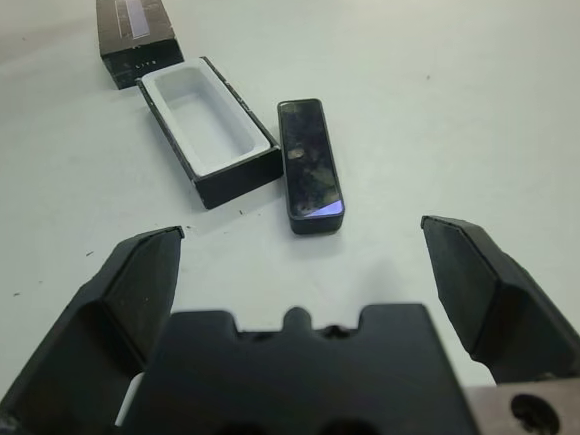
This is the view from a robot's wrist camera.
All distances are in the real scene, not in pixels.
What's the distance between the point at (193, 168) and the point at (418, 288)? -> 12.2 centimetres
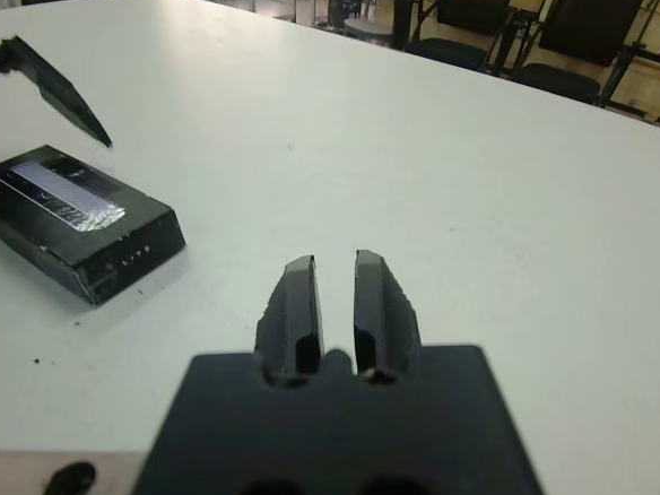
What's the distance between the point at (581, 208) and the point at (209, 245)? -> 28.1 centimetres
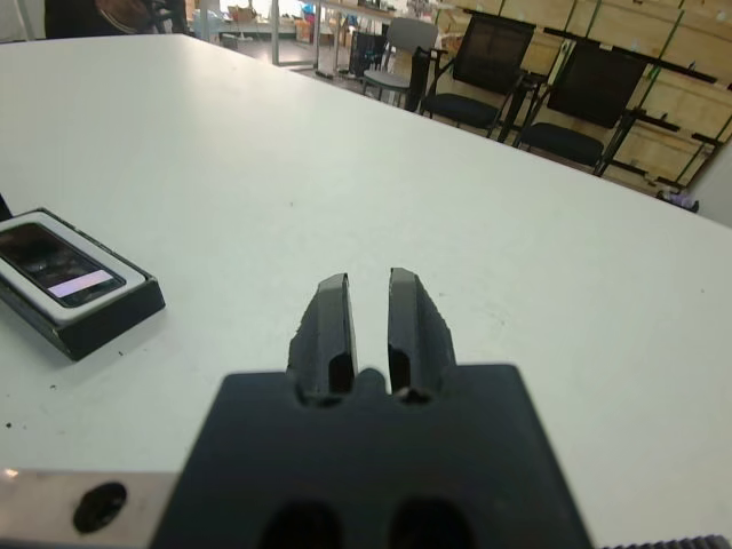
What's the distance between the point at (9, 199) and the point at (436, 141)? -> 46.7 centimetres
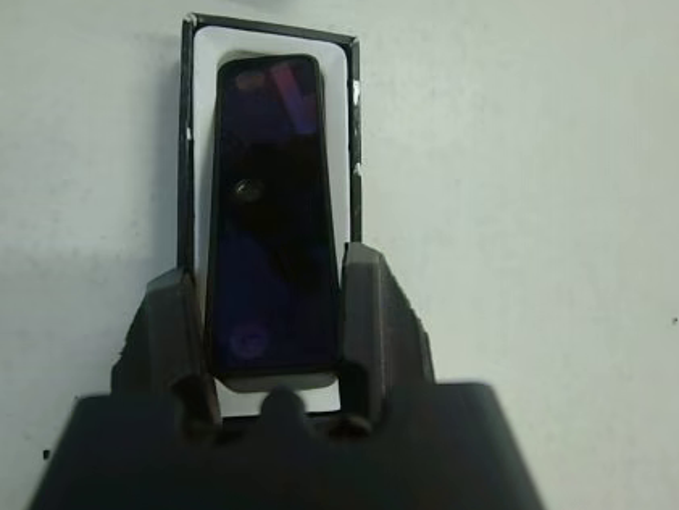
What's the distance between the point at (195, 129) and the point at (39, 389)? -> 7.8 centimetres
